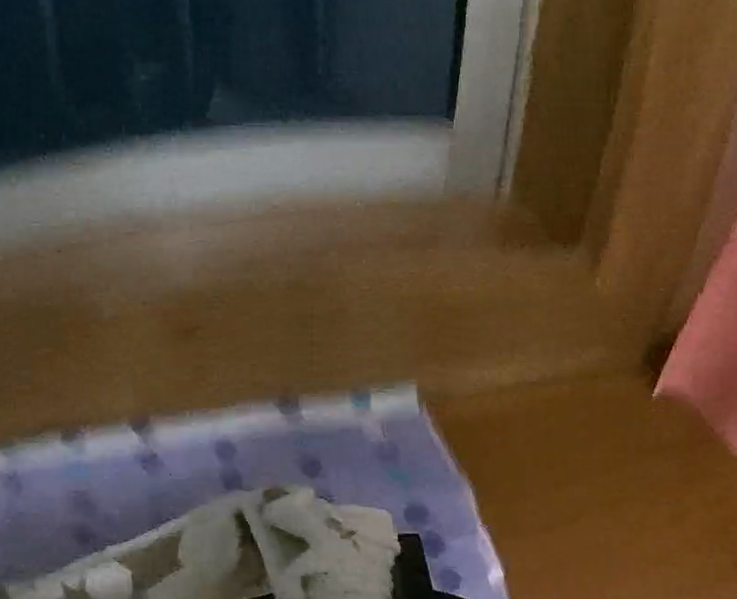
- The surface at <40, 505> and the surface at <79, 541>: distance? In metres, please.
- 0.035 metres
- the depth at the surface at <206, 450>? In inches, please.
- 11.0 inches
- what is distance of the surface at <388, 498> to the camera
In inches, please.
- 10.7 inches
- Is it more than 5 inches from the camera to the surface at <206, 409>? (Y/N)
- Y
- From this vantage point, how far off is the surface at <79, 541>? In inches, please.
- 8.8 inches
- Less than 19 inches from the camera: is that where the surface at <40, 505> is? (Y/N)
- Y
